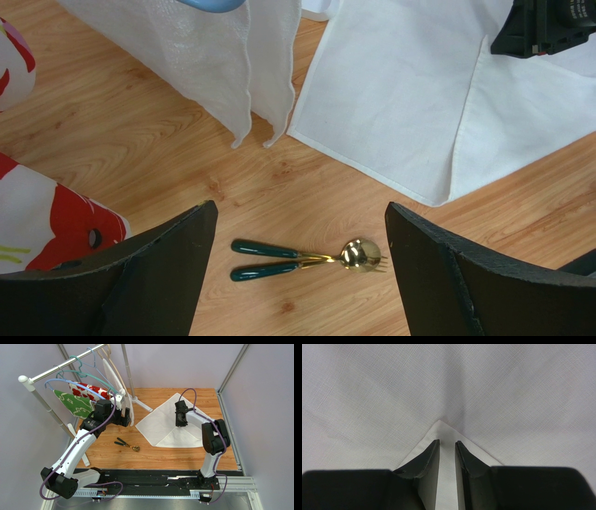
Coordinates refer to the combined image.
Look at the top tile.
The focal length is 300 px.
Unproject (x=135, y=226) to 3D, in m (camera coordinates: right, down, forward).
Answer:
(-0.204, 0.068, 0.367)

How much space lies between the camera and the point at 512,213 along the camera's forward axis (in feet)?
1.342

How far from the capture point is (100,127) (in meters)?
0.377

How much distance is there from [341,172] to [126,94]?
293mm

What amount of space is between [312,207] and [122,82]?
0.294 metres

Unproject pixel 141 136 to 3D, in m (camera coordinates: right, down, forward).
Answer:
(-0.203, -0.044, 0.380)

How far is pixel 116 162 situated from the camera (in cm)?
37.4

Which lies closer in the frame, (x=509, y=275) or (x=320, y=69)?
(x=509, y=275)

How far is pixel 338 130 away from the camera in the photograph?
1.316 ft

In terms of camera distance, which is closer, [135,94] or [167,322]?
[167,322]

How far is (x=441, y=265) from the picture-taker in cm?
9.0

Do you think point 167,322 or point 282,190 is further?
point 282,190

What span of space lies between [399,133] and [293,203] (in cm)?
17.0

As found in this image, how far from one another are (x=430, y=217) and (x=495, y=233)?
9.3 cm

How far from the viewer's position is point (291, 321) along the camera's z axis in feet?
1.217

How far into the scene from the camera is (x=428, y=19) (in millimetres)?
428

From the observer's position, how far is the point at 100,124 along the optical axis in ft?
1.237
